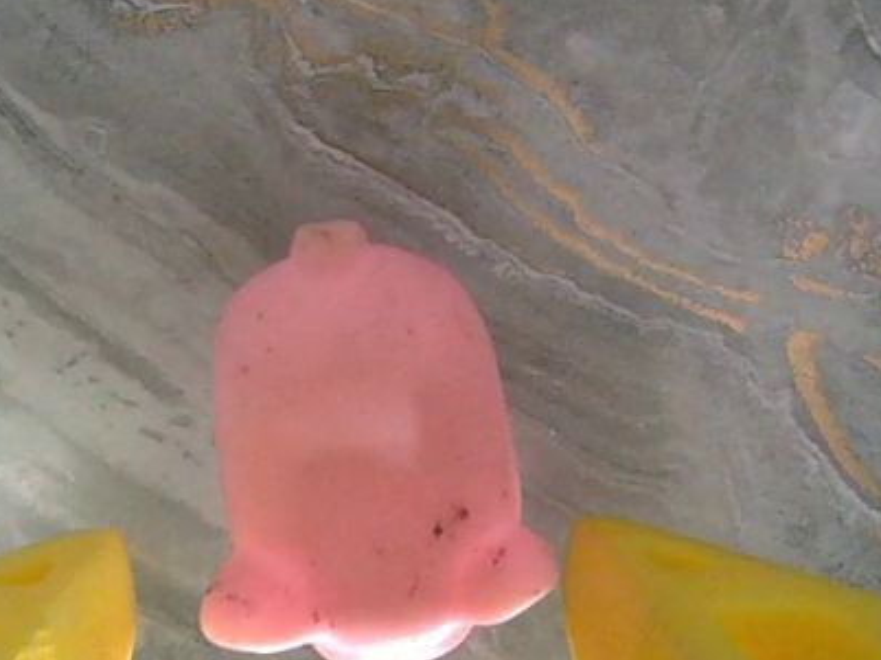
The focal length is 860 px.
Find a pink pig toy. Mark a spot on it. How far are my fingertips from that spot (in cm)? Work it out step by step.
Where the fingertips would meet: pixel (350, 564), depth ≈ 9.3 cm
Pink pig toy: pixel (364, 441), depth ≈ 7.9 cm
Ahead = object depth - fingertip depth = 7.9 - 9.3 = -1.4 cm
Right of the fingertips ≈ 0.1 cm
Down from the fingertips ≈ -1.7 cm
Total distance = √(ahead² + right² + down²) = √((-1.4)² + 0.1² + (-1.7)²) = 2.2 cm
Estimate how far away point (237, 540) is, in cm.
8.4
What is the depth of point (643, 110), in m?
0.099
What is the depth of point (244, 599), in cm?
8.0
